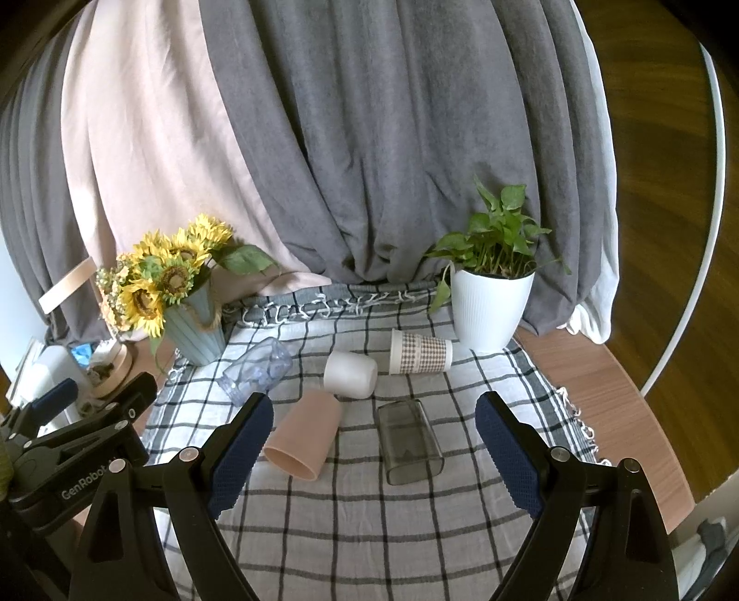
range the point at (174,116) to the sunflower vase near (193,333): 43 centimetres
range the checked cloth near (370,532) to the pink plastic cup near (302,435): 14 centimetres
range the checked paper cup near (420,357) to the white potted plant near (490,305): 13 centimetres
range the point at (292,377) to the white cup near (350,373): 13 centimetres
